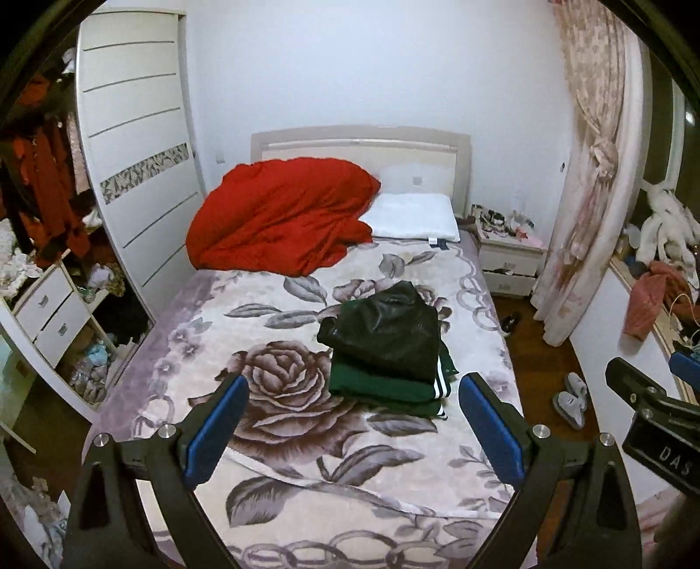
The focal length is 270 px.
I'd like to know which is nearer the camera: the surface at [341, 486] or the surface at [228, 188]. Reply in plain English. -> Looking at the surface at [341, 486] and the surface at [228, 188], the camera sits closer to the surface at [341, 486].
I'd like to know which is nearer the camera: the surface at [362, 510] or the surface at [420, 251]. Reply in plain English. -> Looking at the surface at [362, 510] and the surface at [420, 251], the camera sits closer to the surface at [362, 510].
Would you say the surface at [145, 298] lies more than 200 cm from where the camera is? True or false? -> False.
